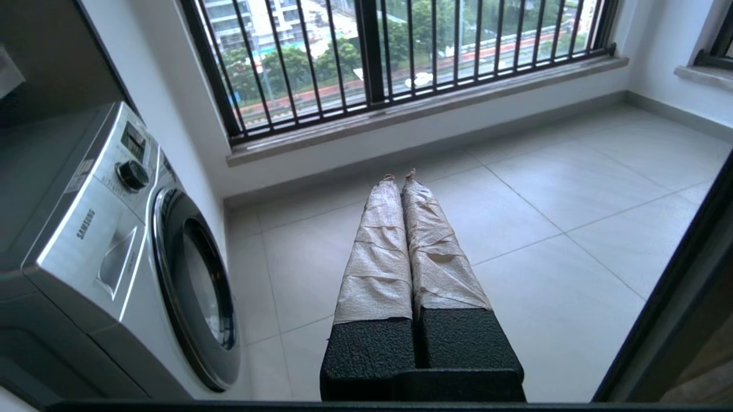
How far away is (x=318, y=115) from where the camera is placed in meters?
1.945

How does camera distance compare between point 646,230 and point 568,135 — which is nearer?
point 646,230

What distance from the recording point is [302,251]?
165.9cm

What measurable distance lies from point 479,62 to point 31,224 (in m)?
2.089

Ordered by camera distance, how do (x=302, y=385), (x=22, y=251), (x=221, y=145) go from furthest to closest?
1. (x=221, y=145)
2. (x=302, y=385)
3. (x=22, y=251)

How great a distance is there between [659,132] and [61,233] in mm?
2674

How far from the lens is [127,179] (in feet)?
2.280

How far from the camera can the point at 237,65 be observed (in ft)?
5.543

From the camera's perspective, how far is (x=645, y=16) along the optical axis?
7.253 ft

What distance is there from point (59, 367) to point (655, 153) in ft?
8.197

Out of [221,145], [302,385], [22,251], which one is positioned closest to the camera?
[22,251]

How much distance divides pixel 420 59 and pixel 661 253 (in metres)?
1.399

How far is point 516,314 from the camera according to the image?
1.323m

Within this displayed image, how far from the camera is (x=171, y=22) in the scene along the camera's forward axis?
4.361ft

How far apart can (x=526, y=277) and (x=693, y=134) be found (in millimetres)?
1512

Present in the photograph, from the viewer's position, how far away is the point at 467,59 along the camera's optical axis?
6.683 ft

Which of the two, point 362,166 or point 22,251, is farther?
point 362,166

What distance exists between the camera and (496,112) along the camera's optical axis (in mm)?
2084

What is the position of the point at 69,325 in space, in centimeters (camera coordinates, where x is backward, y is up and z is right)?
(-50.3, -15.5, -40.7)

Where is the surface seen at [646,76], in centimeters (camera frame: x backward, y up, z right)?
(-233.0, 86.7, 178.1)

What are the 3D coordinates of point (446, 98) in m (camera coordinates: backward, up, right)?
(-2.054, 0.631, 0.444)

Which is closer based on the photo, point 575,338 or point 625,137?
point 575,338

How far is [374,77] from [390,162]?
45.0 cm
